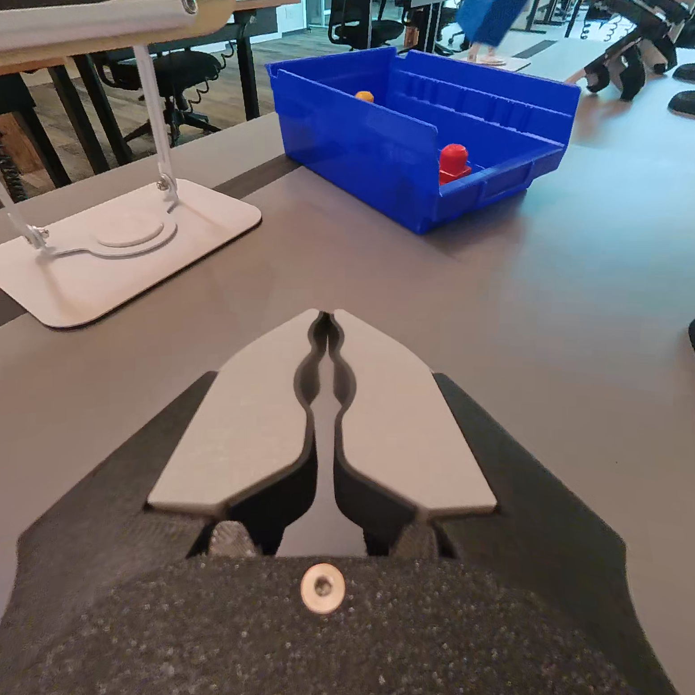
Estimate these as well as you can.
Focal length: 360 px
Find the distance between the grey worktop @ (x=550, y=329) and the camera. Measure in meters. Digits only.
0.286

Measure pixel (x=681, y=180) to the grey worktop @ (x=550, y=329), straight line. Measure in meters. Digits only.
0.386

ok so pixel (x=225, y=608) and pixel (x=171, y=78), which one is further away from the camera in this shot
pixel (x=171, y=78)

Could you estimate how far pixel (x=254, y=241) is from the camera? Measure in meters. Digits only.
0.350

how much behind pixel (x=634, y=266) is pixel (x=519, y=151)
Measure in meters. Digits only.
0.087

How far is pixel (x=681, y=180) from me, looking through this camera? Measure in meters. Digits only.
0.479

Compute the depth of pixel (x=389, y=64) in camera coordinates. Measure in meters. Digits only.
0.518

